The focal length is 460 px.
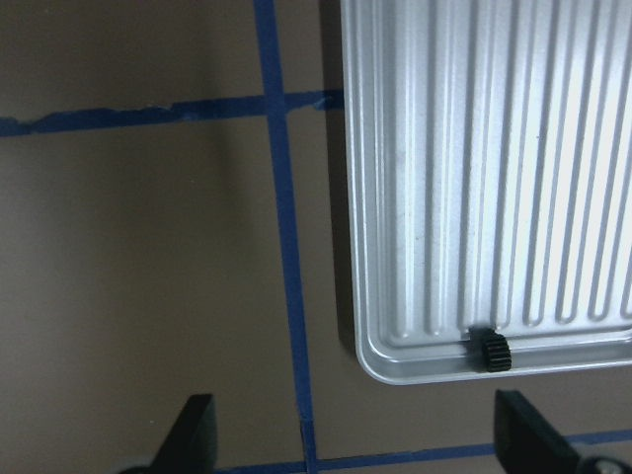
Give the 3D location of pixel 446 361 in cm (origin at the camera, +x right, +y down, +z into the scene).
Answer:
(7.7, 7.5, 27.5)

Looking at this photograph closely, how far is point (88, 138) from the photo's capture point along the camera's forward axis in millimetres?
229

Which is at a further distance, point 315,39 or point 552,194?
point 552,194

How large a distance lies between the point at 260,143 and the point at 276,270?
0.071 m

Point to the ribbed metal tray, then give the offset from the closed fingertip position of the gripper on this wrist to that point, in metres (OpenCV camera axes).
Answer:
(474, 178), offset (0.070, -0.089, 0.081)

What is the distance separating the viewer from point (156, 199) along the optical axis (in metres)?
0.242

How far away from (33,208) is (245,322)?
0.129 m

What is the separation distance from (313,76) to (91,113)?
0.110 metres

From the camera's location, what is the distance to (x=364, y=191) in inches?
9.51

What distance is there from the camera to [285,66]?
0.721 feet

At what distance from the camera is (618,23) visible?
216 millimetres

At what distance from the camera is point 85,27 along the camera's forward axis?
211 mm

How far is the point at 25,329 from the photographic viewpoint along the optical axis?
10.50 inches

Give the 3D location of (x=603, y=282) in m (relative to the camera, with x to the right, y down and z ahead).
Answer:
(0.166, 0.027, 0.266)

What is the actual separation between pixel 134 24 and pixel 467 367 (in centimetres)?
25.5

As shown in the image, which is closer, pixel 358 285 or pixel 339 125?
pixel 339 125

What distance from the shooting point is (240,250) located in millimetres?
253

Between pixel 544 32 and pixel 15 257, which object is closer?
pixel 544 32
